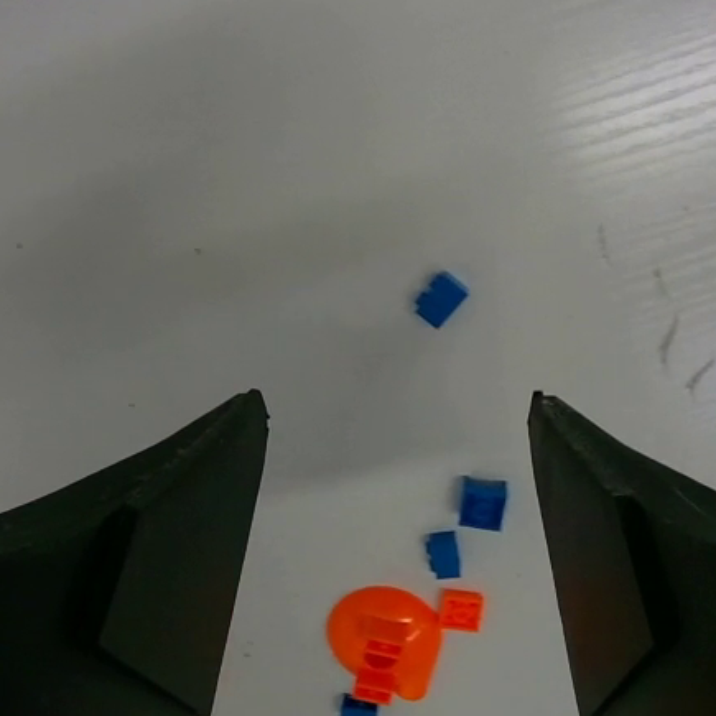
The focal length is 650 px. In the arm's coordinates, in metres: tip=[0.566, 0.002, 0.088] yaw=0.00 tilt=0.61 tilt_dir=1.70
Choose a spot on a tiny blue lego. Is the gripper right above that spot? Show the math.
Tiny blue lego: at (445, 293)
Spot straight below the gripper: (421, 329)
Offset right in the image ~ 0.008 m
Offset up in the image ~ 0.013 m
Image right, in the arm's axes = (cos(yaw), sin(yaw)) = (cos(0.00), sin(0.00)) = (1.000, 0.000)
Image up, in the arm's axes = (-sin(yaw), cos(yaw)) = (0.000, 1.000)
Move = offset right * image right + offset up * image up = 0.008 * (1.000, 0.000) + 0.013 * (0.000, 1.000) = (0.008, 0.013) m
Goal = tip + move = (0.566, 0.002) + (0.008, 0.013) = (0.574, 0.015) m
Length of the move = sqrt(0.008**2 + 0.013**2) = 0.015 m
Lined up (within 0.02 m)? 0.015 < 0.02, so yes
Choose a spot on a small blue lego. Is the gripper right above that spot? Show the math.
Small blue lego: at (441, 545)
Spot straight below the gripper: (421, 329)
Offset right in the image ~ 0.007 m
Offset up in the image ~ -0.084 m
Image right, in the arm's axes = (cos(yaw), sin(yaw)) = (cos(0.00), sin(0.00)) = (1.000, 0.000)
Image up, in the arm's axes = (-sin(yaw), cos(yaw)) = (0.000, 1.000)
Move = offset right * image right + offset up * image up = 0.007 * (1.000, 0.000) + (-0.084) * (0.000, 1.000) = (0.007, -0.084) m
Goal = tip + move = (0.566, 0.002) + (0.007, -0.084) = (0.573, -0.082) m
Length of the move = sqrt(0.007**2 + (-0.084)**2) = 0.084 m
Lined up (within 0.02 m)? 0.084 >= 0.02, so no
